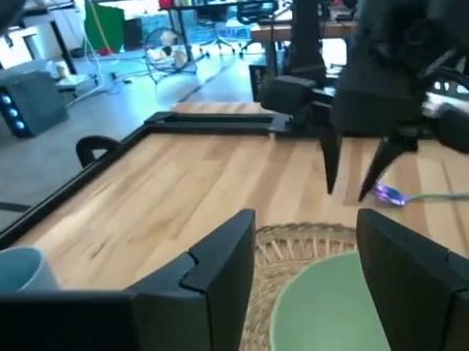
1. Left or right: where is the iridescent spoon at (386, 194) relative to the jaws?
Right.
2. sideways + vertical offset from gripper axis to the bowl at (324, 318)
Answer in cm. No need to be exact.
3 cm to the right, 18 cm down.
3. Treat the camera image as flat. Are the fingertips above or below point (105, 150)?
Below.
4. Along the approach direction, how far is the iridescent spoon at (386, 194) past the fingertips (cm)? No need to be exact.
38 cm.
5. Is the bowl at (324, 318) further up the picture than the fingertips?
No.
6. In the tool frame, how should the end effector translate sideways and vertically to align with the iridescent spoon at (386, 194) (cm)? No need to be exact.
16 cm to the right, 16 cm down.
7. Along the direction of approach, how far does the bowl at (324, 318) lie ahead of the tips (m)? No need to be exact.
0.15 m.
